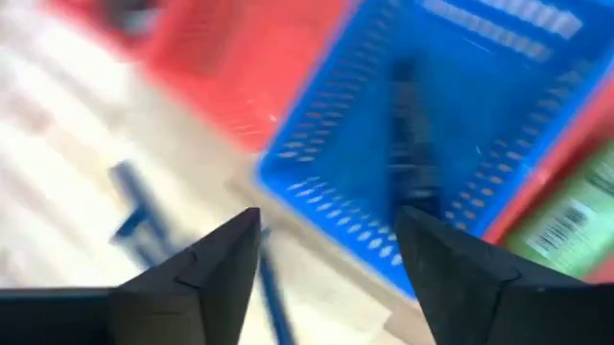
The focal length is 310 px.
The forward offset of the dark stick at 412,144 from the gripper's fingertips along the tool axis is 9 cm.
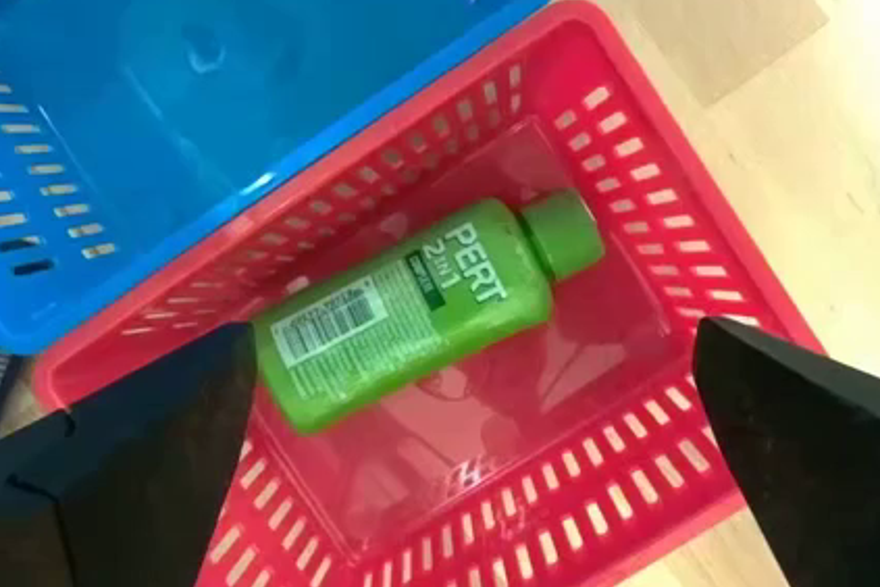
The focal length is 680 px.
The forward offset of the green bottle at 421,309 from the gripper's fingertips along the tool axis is 6 cm.
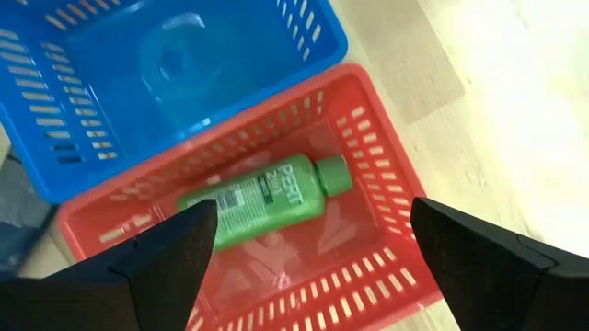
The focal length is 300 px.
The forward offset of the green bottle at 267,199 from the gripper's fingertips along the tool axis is 5 cm.
